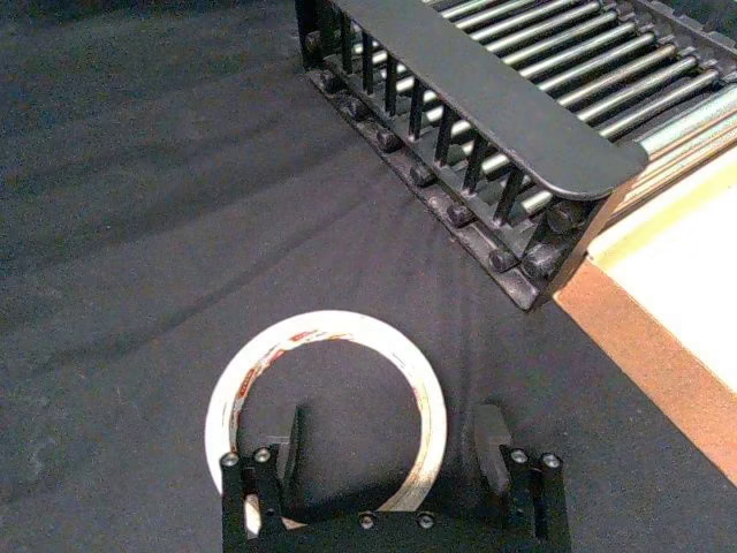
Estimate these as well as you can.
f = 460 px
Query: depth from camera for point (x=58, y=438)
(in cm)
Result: 18.0 centimeters
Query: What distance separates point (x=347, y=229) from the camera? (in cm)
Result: 23.1 centimeters
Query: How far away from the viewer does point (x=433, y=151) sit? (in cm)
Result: 22.8 centimeters
